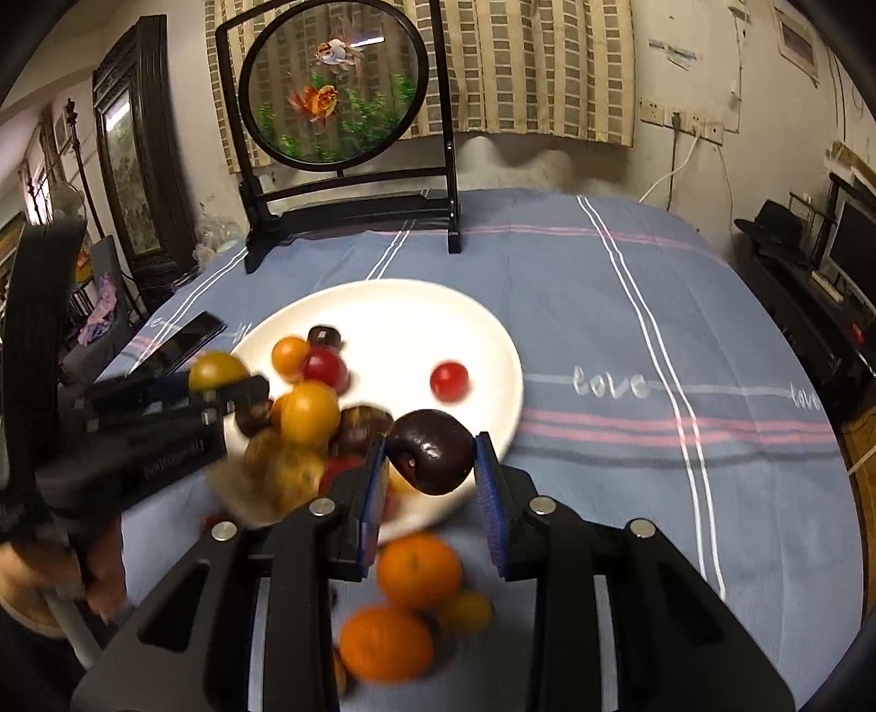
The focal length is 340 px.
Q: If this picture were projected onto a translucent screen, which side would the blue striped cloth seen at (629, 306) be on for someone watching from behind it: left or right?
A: left
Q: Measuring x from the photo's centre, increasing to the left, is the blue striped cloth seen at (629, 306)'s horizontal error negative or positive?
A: negative
